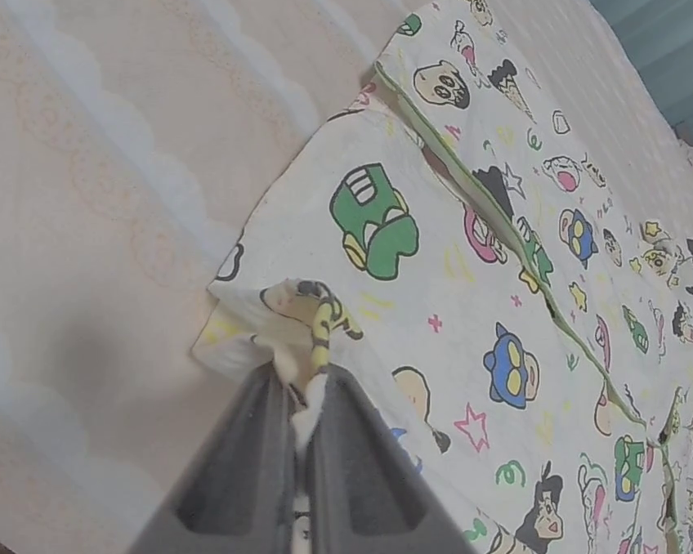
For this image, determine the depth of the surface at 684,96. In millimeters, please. The scene depth at the surface at 684,96 is 1325 millimetres.
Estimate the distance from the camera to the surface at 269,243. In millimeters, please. The distance between the lens and the surface at 269,243 is 146 millimetres.
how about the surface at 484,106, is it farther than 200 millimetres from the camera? yes
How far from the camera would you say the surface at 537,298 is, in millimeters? The distance between the lens and the surface at 537,298 is 255 millimetres.
